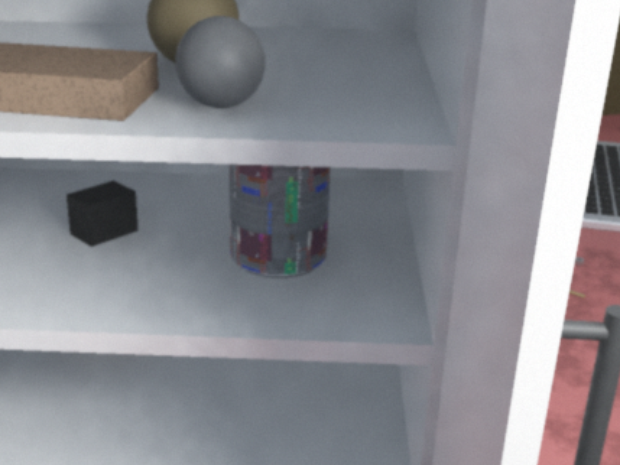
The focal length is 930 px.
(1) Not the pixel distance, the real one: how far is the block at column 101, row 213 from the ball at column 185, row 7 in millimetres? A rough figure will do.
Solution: Approximately 175 mm
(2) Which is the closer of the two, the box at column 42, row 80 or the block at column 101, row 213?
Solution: The box
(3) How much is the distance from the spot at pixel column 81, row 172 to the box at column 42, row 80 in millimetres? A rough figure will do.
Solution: Approximately 299 mm
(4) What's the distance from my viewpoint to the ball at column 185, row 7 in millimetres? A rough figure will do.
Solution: Approximately 640 mm
